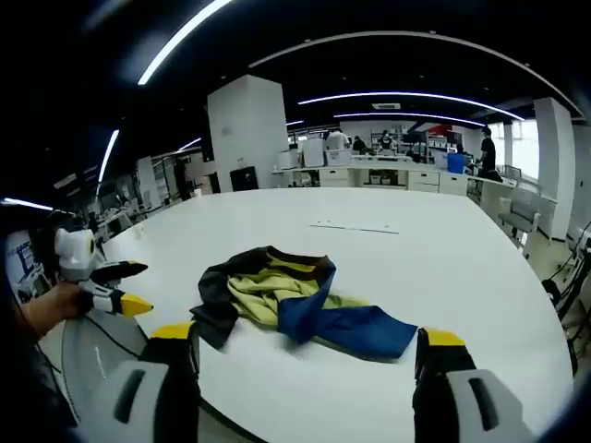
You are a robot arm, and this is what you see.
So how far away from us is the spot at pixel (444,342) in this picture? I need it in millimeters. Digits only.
67
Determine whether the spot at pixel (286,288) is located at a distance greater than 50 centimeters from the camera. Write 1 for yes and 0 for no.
0
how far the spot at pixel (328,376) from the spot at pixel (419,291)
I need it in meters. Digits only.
0.234
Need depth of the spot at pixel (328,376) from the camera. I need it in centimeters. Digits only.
20.4
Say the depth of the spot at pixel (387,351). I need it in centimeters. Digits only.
21.5
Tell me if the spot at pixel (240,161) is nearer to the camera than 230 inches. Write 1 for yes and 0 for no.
1
